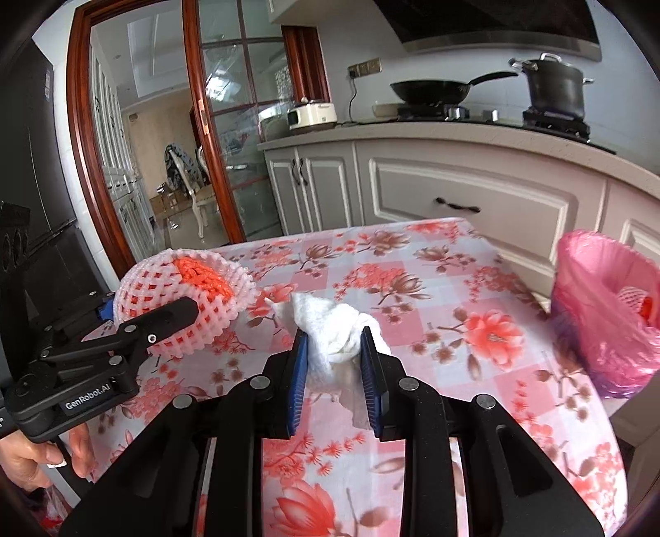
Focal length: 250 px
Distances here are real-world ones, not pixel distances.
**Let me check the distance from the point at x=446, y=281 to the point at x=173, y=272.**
~319 millimeters

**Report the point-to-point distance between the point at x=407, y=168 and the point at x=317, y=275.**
~468 millimeters

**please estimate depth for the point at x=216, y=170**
~1294 millimeters

